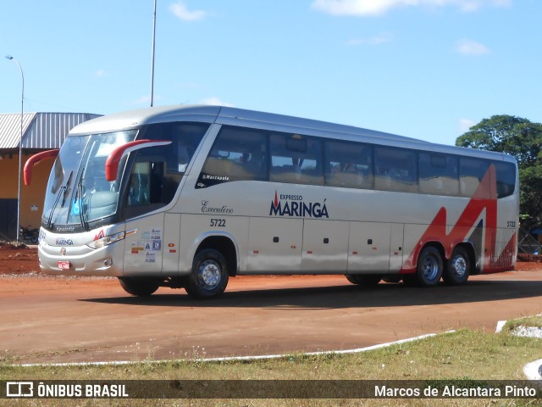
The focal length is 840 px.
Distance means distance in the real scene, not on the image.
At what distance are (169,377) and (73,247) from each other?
818 cm

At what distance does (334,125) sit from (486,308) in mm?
5352

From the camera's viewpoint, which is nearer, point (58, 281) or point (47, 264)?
point (47, 264)

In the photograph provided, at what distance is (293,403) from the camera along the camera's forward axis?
6.71m

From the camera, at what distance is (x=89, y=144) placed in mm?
15812

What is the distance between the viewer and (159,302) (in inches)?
632

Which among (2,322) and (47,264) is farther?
(47,264)

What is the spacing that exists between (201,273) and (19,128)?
122 ft

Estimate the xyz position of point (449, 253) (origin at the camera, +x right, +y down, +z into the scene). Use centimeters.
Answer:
(462, 131, 2177)

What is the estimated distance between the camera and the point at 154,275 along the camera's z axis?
15.5 m

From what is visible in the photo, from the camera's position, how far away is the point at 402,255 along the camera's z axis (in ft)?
67.0

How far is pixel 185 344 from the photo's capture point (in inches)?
404

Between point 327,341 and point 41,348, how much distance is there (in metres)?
3.65

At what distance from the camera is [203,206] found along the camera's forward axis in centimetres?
1596

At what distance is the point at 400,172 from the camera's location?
20.4 m

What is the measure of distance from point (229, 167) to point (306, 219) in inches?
98.2

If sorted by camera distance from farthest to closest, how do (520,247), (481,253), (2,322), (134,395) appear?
1. (520,247)
2. (481,253)
3. (2,322)
4. (134,395)

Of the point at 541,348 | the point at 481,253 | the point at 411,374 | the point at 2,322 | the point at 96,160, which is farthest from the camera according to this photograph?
the point at 481,253

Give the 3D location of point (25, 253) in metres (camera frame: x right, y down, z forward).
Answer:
(-9.37, 1.89, 32.09)

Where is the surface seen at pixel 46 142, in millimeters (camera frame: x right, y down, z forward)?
(-13304, -3583, 49688)

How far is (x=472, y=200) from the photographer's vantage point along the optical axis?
2222 centimetres

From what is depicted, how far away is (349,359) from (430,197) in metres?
12.6
